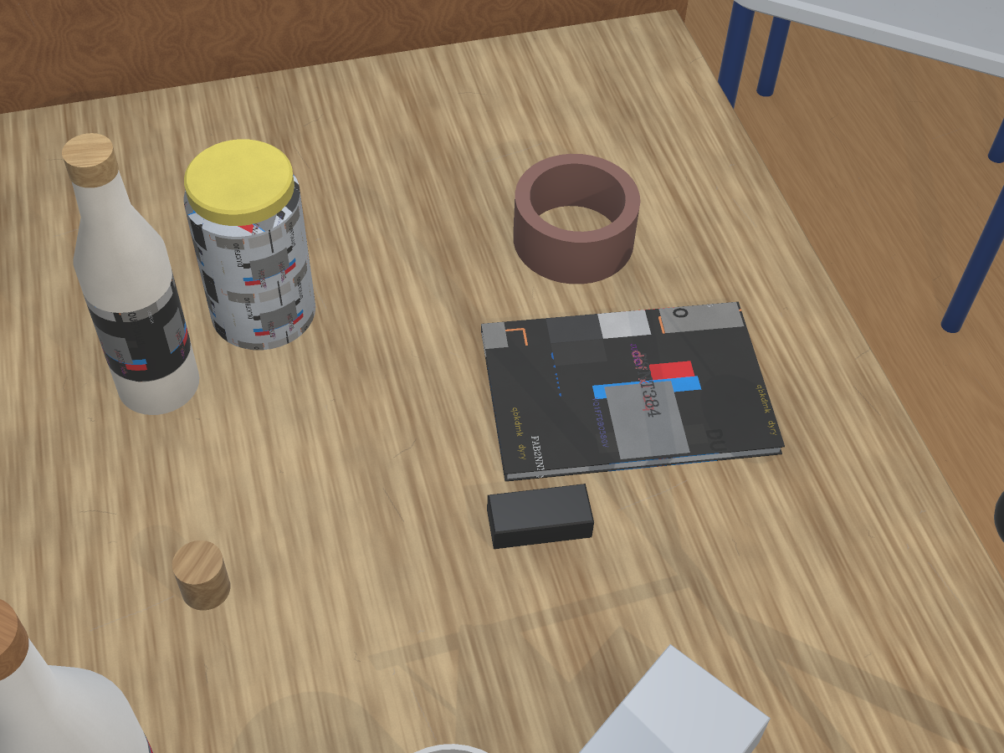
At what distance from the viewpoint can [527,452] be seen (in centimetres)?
92.0

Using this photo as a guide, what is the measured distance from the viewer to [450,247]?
1.054 meters

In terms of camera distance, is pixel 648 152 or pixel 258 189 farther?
pixel 648 152

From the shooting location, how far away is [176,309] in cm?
89.0

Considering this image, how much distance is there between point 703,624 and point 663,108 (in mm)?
511

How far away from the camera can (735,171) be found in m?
1.116

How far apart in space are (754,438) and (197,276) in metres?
0.451

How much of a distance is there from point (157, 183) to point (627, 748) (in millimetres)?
621

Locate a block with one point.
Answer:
(540,516)

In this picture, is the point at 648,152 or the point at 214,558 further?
the point at 648,152

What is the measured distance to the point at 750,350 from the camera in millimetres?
982

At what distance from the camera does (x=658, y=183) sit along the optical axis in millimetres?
1105

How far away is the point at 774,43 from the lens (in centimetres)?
204.0

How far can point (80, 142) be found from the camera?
784 mm

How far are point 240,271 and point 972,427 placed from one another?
3.806 ft

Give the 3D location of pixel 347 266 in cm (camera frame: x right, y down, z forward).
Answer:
(-12.4, -8.8, 103.8)

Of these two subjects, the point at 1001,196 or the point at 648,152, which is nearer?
the point at 648,152

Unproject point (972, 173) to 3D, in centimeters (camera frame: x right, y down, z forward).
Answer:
(73.6, -31.7, 202.5)
